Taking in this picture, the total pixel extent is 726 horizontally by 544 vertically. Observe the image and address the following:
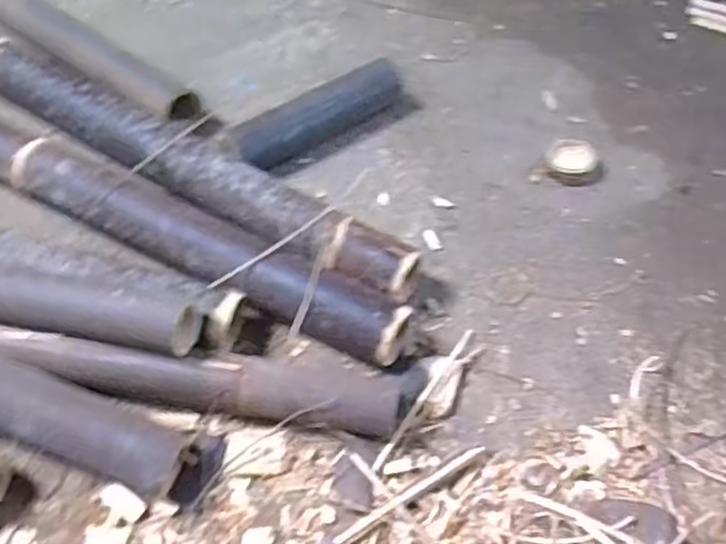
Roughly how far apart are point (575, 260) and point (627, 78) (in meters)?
0.34

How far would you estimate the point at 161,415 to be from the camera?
67.7cm

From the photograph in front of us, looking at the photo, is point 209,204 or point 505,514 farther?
point 209,204

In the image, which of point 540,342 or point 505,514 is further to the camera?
point 540,342

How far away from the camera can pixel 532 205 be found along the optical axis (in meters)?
0.83

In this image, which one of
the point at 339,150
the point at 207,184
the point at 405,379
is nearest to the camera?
the point at 405,379

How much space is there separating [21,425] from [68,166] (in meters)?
0.29

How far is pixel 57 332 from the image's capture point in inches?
26.02

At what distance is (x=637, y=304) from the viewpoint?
0.76 meters

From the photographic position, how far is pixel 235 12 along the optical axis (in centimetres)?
103.5

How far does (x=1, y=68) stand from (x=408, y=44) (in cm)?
52.1

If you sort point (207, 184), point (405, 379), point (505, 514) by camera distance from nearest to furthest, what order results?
1. point (505, 514)
2. point (405, 379)
3. point (207, 184)

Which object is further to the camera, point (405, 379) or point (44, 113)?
point (44, 113)

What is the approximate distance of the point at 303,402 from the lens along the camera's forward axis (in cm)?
62.1

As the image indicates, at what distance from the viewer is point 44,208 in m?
0.80

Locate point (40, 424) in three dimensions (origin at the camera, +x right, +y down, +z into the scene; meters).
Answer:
(-0.274, 0.130, 0.604)

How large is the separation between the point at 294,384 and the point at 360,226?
0.19 m

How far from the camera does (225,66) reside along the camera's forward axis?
97.6cm

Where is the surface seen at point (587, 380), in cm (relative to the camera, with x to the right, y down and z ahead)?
(22.9, 11.1, 70.9)

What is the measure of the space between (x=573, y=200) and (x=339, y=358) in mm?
347

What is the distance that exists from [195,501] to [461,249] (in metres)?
0.39

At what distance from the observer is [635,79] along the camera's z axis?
3.160ft

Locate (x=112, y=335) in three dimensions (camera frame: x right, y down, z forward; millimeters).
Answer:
(-229, 58, 649)
